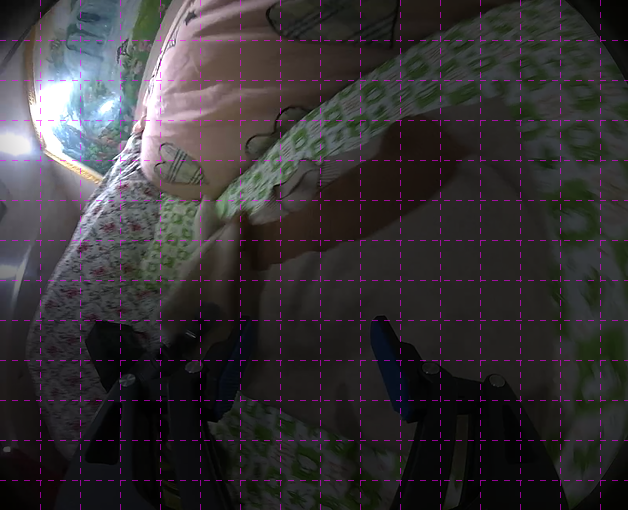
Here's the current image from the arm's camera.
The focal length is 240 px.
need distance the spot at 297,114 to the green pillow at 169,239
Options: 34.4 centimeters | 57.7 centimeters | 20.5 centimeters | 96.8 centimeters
57.7 centimeters

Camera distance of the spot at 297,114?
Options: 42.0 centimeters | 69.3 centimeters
42.0 centimeters

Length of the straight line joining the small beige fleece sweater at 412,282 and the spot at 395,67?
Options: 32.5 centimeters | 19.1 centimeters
32.5 centimeters

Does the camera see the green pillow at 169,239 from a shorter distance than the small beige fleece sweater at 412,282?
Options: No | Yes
No

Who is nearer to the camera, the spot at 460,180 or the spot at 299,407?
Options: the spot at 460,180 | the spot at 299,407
the spot at 460,180

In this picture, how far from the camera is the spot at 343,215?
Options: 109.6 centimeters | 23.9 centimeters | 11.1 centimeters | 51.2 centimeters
23.9 centimeters

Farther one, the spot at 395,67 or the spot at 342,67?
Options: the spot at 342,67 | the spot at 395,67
the spot at 342,67

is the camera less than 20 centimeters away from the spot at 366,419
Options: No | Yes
Yes

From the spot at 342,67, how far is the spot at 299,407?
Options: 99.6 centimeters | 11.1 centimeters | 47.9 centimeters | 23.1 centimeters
47.9 centimeters

